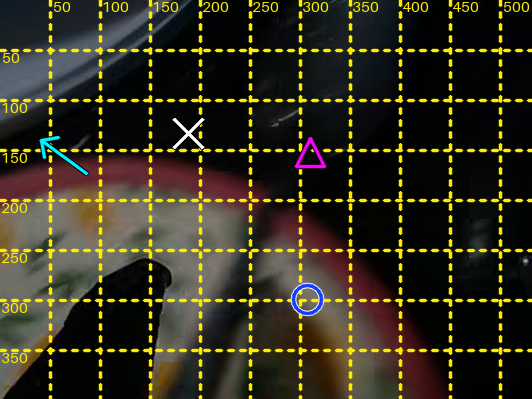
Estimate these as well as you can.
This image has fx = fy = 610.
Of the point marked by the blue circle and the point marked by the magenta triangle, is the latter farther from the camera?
yep

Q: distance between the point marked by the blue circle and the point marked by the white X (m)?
0.084 m

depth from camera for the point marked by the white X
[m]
0.210 m

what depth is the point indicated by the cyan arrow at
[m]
0.230 m

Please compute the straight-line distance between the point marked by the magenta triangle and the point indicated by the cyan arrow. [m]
0.108 m

